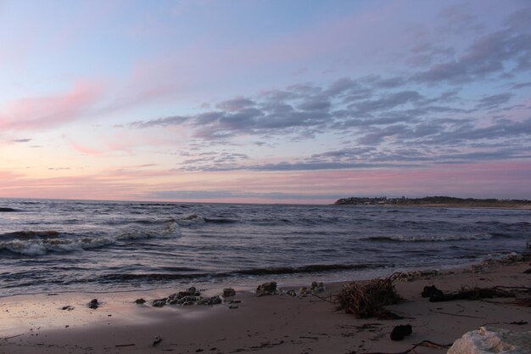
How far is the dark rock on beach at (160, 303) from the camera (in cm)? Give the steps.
Opposite edges: (151, 304), (166, 301)
Physical size ≈ 29.2 cm
Apparent size = √((166 − 151)² + (304 − 301)²) = 15 px
Focal length ≈ 410 px
Distance from the camera = focal length × physical size ÷ apparent size = 410 × 29.2 ÷ 15 = 798.1 cm
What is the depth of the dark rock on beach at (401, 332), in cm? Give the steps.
Opposite edges: (390, 332), (412, 332)
Physical size ≈ 27.5 cm
Apparent size = 412 − 390 = 22 px
Distance from the camera = focal length × physical size ÷ apparent size = 410 × 27.5 ÷ 22 = 512.5 cm
